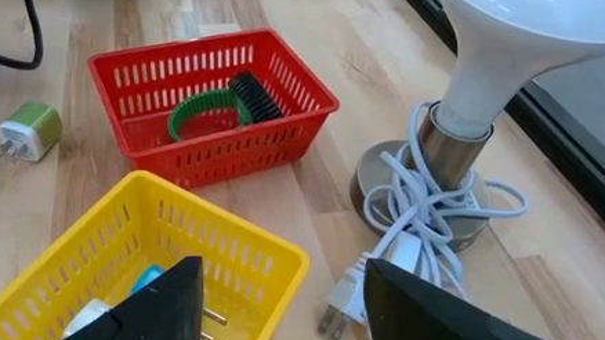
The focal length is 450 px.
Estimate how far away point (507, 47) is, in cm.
21.0
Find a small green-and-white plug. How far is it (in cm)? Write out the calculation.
Location: (31, 129)
Edges: (29, 102), (29, 161)
Size in pixels = 161 - 102 = 59 px
True size ≈ 4.3 cm
Distance = focal length · true size / size in pixels = 450 · 4.3 / 59 = 32.8 cm
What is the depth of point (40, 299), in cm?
21.9
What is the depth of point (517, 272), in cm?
30.4
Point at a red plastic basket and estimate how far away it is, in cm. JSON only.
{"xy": [148, 78], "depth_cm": 35.2}
